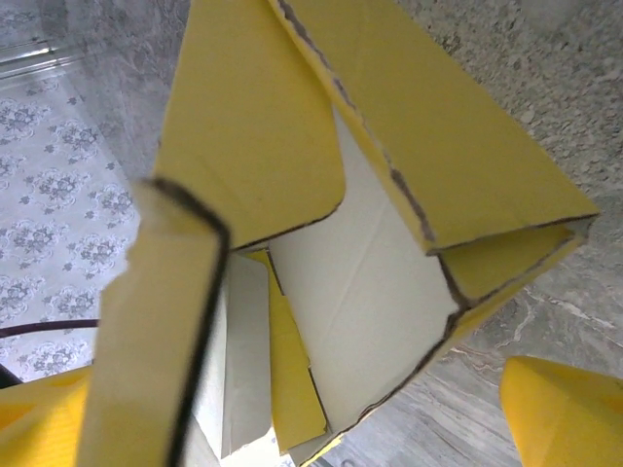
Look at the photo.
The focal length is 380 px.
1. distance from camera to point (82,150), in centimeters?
~61.1 centimeters
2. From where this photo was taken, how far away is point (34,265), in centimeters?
~56.6 centimeters
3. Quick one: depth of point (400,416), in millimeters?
~257 millimeters
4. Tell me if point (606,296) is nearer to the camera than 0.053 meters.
nope
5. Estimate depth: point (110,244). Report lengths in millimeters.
~619 millimeters
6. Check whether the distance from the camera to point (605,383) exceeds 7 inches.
nope
